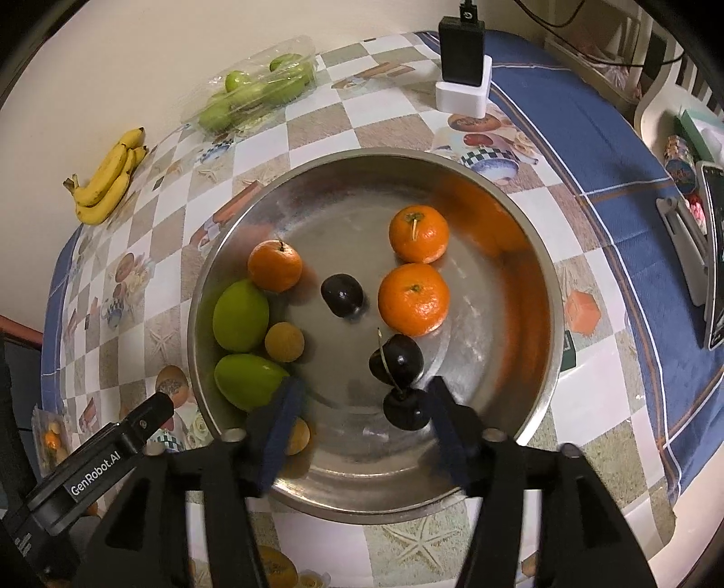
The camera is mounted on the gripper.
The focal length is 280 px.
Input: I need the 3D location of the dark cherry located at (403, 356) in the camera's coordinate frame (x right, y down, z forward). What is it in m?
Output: (0.022, 0.024, 0.142)
